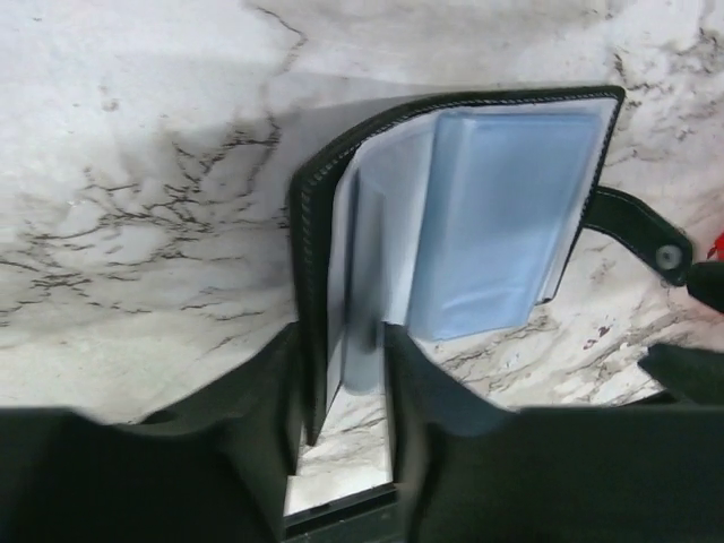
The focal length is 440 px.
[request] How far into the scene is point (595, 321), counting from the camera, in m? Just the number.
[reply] 0.261
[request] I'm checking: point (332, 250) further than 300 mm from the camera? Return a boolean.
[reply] False
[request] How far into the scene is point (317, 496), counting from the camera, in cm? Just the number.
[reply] 25.9
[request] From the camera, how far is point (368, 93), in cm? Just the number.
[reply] 13.8
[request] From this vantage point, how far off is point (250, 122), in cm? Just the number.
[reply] 13.0
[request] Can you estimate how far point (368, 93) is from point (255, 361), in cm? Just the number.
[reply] 8.8
